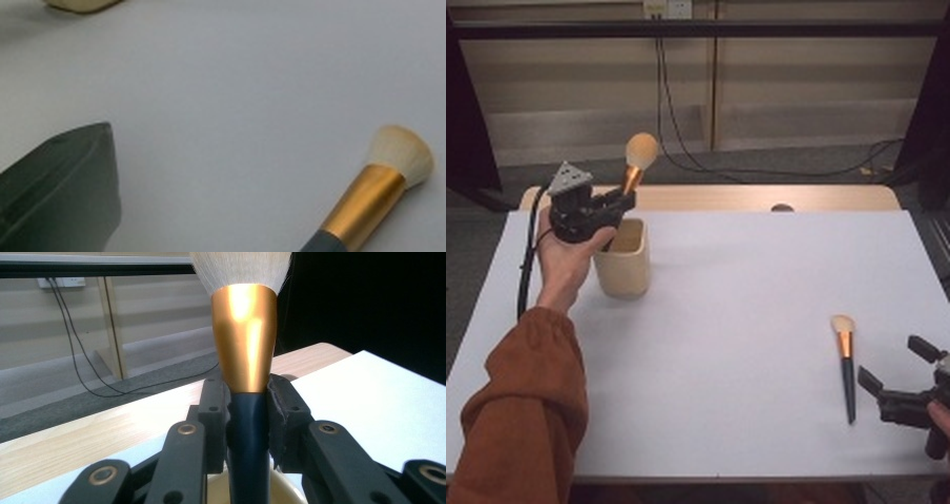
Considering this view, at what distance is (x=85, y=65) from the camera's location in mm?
350

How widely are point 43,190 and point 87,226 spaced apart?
1.4cm

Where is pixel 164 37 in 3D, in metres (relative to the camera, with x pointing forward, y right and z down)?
(0.374, -0.047, -0.074)

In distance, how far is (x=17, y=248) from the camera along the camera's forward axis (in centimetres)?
6.5

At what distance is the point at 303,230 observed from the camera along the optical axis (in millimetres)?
195

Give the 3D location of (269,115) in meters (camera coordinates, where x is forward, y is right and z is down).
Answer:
(0.267, 0.029, -0.006)

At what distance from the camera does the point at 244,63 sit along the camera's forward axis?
32.1 centimetres

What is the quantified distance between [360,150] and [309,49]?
119 mm

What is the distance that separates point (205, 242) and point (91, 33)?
0.858 ft

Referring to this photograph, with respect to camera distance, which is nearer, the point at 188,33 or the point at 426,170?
the point at 426,170

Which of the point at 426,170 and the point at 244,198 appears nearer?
the point at 426,170

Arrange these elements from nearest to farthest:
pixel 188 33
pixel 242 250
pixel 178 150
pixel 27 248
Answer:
pixel 27 248 < pixel 242 250 < pixel 178 150 < pixel 188 33

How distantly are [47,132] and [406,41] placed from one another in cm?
25.5

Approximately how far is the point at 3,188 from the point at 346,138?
0.20 m

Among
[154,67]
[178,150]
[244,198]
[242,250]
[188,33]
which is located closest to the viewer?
[242,250]

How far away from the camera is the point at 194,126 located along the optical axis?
10.60 inches

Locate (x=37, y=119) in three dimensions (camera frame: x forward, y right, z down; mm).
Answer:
(299, -116, -4)

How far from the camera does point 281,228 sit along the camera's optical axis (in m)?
0.20

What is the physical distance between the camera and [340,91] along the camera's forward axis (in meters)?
0.28

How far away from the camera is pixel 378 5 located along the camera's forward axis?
373 mm

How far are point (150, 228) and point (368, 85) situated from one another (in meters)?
0.16

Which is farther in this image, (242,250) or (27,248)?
(242,250)

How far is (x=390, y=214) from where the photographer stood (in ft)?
0.63
